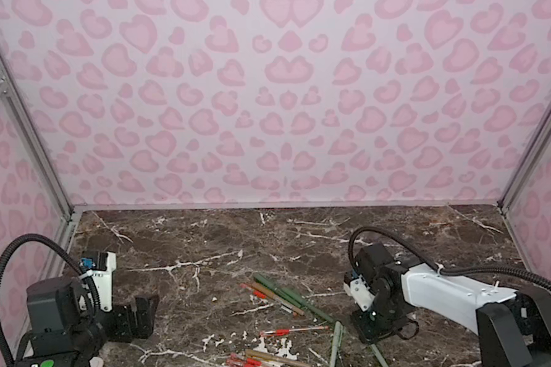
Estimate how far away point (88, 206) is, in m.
1.263
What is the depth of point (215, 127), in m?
1.087
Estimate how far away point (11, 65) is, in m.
0.960
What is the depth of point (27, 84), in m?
0.993
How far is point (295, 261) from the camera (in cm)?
111.7
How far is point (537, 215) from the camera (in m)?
1.154
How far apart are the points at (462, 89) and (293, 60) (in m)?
0.382
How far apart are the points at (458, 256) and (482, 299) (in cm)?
59.1
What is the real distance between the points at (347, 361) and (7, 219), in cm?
80.1
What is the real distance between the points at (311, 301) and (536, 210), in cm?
62.3
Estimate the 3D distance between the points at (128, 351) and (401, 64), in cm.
83.3
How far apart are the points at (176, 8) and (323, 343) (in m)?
0.729
